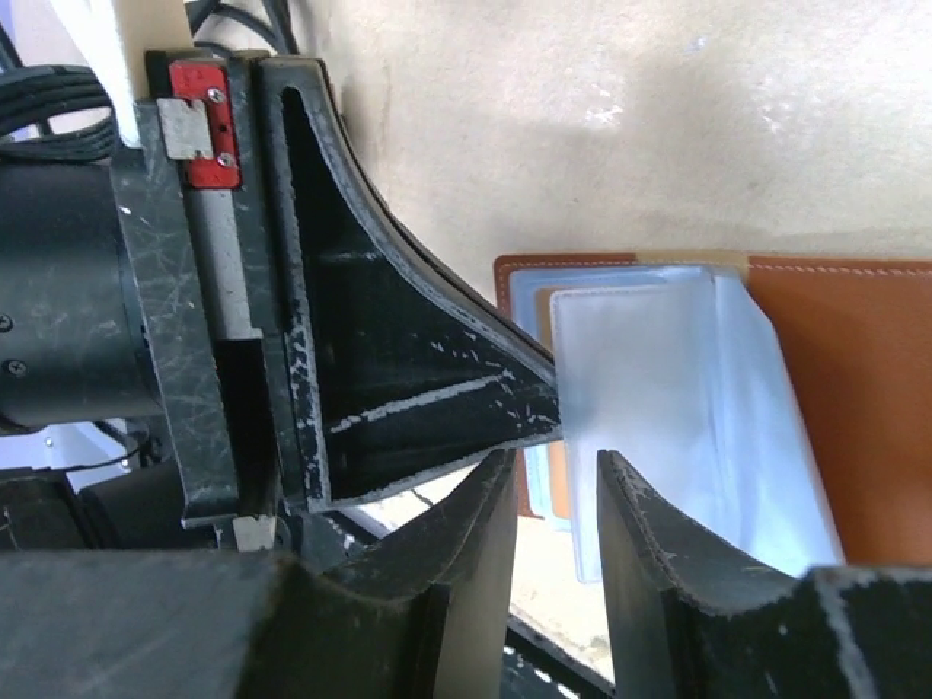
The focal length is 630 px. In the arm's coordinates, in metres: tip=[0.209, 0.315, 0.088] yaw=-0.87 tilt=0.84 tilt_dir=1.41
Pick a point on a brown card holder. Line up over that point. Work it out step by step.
Brown card holder: pixel (874, 319)
Where the gripper would land: (637, 427)
Offset right in the picture ≈ 0.055 m
Offset up in the picture ≈ 0.032 m
Picture right, in the arm's axes = (cos(yaw), sin(yaw)) = (cos(-0.87), sin(-0.87)) = (0.645, -0.764)
Picture up, in the arm's axes = (-sin(yaw), cos(yaw)) = (0.764, 0.645)
Move = offset right * picture right + offset up * picture up = 0.055 * (0.645, -0.764) + 0.032 * (0.764, 0.645) = (0.060, -0.021) m
New position = tip + move = (0.209, 0.315) + (0.060, -0.021) = (0.269, 0.294) m
Distance to move = sqrt(0.060^2 + (-0.021)^2) = 0.064 m
Lined up before the move (within 0.02 m)? 0.064 >= 0.02, so no
